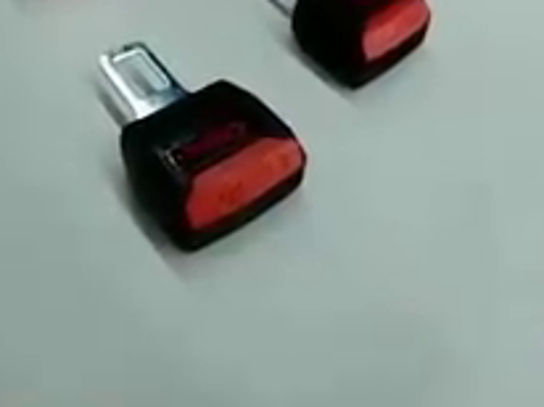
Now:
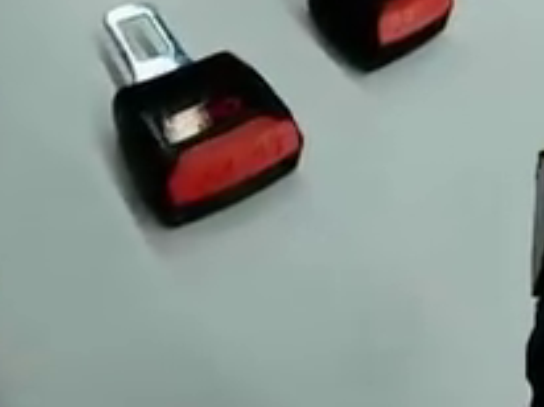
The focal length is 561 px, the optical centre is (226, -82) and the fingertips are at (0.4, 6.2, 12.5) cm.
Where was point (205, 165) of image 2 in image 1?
[217, 189]
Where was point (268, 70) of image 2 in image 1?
[265, 94]
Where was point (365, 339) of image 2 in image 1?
[376, 353]
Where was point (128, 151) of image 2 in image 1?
[139, 185]
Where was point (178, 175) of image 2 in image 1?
[193, 201]
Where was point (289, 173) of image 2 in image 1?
[294, 190]
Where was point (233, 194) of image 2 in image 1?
[245, 214]
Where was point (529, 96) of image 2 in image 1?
[516, 101]
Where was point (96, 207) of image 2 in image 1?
[113, 242]
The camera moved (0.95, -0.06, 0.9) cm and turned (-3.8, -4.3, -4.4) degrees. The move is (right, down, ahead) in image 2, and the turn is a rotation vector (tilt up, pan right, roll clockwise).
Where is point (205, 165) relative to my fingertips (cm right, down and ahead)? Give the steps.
Match in image 1: (217, 189)
Lens distortion: noticeable, but triangulation still works here
With the camera's turn undone = (217, 189) rotated by (3.8, 4.3, 4.4) degrees = (240, 145)
Shift in x = 240 - 205 = 35 px
Pixels from centre = 240 - 226 = 14 px
Depth = (focal length × move right - pixels from centre × move ahead) / shift = (561 × 0.95 - 14 × 0.9) / 35 = (532.95 - 12.6) / 35 = 520.35 / 35 = 14.9 cm
Right of the camera ≈ -0.6 cm
Down from the camera ≈ 7.1 cm
From the fingertips = (right, down, depth) - fingertips = (-0.6, 7.1, 14.9) - (0.4, 6.2, 12.5) = (-1.0, 0.9, 2.4) cm
Between the fingers? no
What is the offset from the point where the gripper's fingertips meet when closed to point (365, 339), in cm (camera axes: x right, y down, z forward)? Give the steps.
Match in image 1: (376, 353)
Lens distortion: too large to triangulate
Depth by eye ≈ 13.2 cm
Right of the camera ≈ 4.3 cm
Down from the camera ≈ 12.9 cm
From the fingertips = (right, down, depth) - fingertips = (4.3, 12.9, 13.2) - (0.4, 6.2, 12.5) = (3.9, 6.7, 0.7) cm
Between the fingers? no
